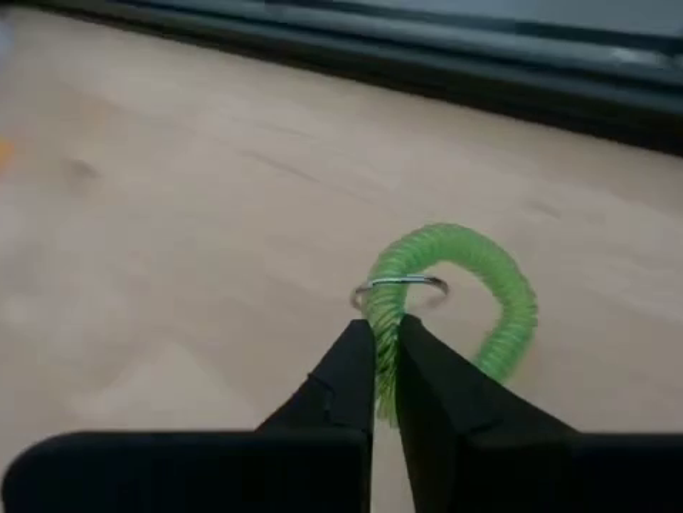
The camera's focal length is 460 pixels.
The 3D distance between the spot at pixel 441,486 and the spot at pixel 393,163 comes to 139 millimetres.
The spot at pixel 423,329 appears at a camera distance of 96 millimetres.
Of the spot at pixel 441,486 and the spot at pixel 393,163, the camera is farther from the spot at pixel 393,163.
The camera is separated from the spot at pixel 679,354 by 124 millimetres.
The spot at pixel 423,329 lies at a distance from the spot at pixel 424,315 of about 55 millimetres.
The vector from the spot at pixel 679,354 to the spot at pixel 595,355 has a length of 20 millimetres.
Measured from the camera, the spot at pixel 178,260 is 197 millimetres away.
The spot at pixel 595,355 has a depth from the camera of 131 millimetres.
